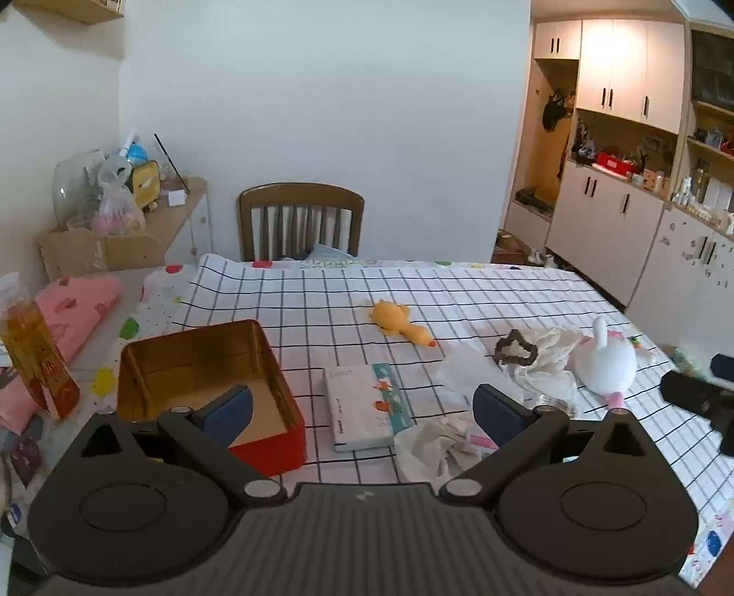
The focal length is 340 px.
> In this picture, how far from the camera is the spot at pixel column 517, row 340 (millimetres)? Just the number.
460
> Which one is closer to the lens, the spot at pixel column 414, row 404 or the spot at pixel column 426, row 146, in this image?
spot at pixel column 414, row 404
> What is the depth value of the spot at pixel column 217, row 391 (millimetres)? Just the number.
392
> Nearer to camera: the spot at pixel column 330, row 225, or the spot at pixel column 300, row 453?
spot at pixel column 300, row 453
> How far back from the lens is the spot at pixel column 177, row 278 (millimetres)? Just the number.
604
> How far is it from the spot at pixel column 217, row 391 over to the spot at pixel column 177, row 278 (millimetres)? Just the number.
323
